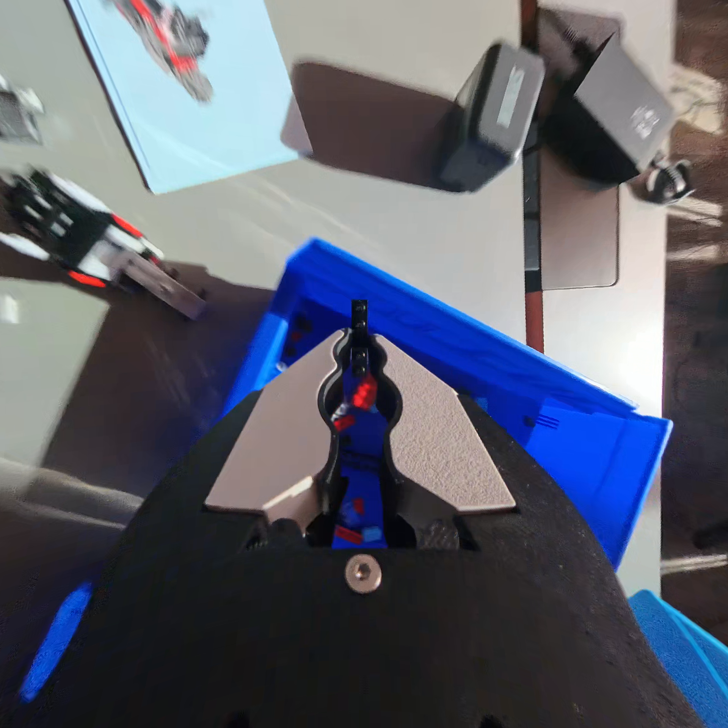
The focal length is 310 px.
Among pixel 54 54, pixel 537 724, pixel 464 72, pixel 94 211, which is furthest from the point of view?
pixel 464 72

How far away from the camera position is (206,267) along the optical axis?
0.238 metres

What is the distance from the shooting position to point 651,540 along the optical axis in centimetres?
36.4

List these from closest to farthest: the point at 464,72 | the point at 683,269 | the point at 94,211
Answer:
the point at 94,211, the point at 464,72, the point at 683,269

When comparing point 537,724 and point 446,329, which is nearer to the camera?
point 537,724

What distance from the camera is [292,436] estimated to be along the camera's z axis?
8.0 centimetres

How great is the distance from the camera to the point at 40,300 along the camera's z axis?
217 mm

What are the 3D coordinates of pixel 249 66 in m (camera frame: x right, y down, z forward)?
(-0.086, -0.225, 0.231)

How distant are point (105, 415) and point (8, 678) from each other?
8.37 inches

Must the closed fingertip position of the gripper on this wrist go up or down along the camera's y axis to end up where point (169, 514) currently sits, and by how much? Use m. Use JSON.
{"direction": "down", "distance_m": 0.045}

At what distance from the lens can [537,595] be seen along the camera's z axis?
49 millimetres

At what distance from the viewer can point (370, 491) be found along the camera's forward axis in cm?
28.2

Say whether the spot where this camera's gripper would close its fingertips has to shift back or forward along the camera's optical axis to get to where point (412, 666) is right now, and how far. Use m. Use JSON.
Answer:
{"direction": "back", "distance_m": 0.112}

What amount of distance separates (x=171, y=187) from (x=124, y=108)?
0.057 metres

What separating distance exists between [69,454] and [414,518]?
0.283 meters

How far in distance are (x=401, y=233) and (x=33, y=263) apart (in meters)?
0.275

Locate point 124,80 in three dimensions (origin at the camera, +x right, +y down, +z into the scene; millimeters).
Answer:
(-168, -199, 215)

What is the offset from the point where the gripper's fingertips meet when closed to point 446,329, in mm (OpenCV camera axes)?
(56, -8, 50)

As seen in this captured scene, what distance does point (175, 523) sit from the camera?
0.199 feet

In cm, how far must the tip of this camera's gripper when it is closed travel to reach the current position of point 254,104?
21.8

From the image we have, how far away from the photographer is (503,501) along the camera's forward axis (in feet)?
0.217

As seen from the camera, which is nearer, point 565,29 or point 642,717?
point 642,717

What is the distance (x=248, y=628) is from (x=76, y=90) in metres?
0.334

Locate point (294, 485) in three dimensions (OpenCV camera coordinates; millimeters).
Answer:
(-16, 27, 68)

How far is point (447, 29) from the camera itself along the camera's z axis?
260 mm

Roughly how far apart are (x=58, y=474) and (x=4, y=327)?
112mm

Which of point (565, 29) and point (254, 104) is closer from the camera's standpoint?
point (254, 104)
